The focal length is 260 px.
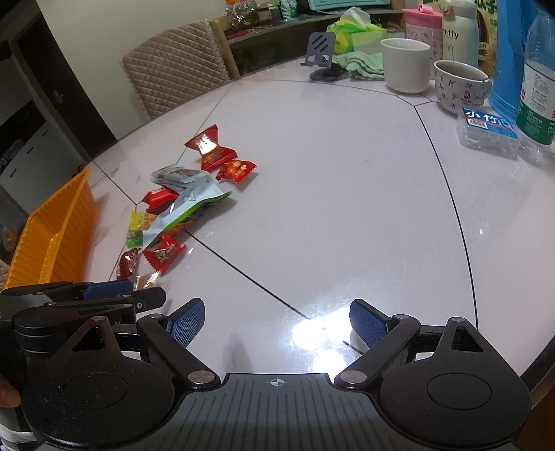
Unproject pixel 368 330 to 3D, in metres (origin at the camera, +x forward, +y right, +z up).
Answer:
(0.114, 0.043, -0.043)

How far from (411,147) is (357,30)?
365 mm

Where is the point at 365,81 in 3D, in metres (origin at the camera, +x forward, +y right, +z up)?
(0.394, 0.161, 0.293)

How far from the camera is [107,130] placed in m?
2.335

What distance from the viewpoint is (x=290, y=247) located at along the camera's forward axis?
232 mm

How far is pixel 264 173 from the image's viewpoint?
0.301m

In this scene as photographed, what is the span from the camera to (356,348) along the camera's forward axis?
0.169m

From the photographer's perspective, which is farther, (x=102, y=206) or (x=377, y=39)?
(x=377, y=39)

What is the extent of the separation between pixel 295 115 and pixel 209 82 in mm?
876

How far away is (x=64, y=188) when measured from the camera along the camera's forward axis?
1.122 ft

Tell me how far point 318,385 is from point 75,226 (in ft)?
1.256

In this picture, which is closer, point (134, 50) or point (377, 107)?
point (377, 107)

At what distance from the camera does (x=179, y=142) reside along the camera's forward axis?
41.6cm

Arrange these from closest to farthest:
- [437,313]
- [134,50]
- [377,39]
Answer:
1. [437,313]
2. [377,39]
3. [134,50]

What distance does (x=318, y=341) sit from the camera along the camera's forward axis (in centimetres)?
17.9

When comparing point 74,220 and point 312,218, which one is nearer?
point 312,218

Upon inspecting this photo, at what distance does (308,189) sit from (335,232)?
6.3cm

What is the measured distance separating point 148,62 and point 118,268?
1.064 metres

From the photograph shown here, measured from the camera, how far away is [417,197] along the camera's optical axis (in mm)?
226

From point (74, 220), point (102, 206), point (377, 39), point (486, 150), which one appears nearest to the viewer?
point (486, 150)

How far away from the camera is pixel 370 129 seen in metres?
0.303

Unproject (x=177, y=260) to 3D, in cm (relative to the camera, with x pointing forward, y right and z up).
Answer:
(25.9, -10.6, -2.2)

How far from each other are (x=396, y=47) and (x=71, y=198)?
24.66 inches
